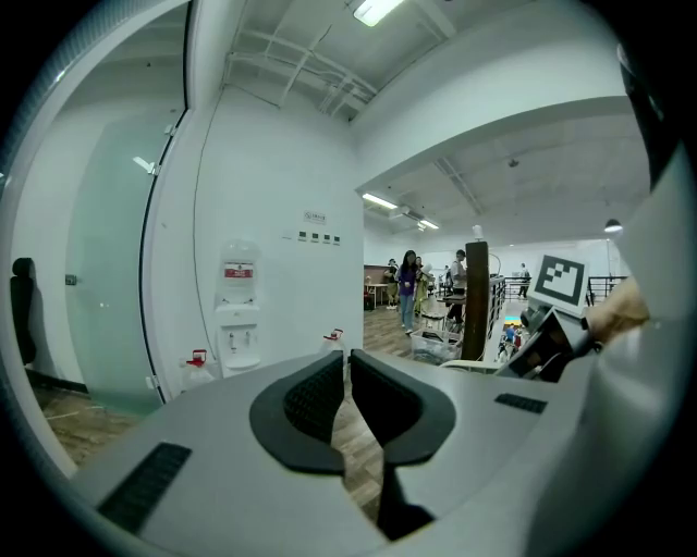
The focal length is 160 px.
Range to the spot at 415,174? Answer: approx. 3.25 m
In this image, which is closer: the spot at 234,150 or the spot at 491,319? Answer: the spot at 234,150
Quick check: how far is the spot at 404,166 from the spot at 491,319? Answer: approx. 2.46 m
what is distance of the spot at 208,284 to the camera Answer: approx. 1.00 m
Depth reading at the spot at 404,166? Answer: approx. 1.36 m
Can you tell how far the spot at 354,294 is from the camera? Answer: approx. 1.84 m
What depth would a depth sensor at the camera report for the spot at 314,169? Answer: approx. 1.52 m
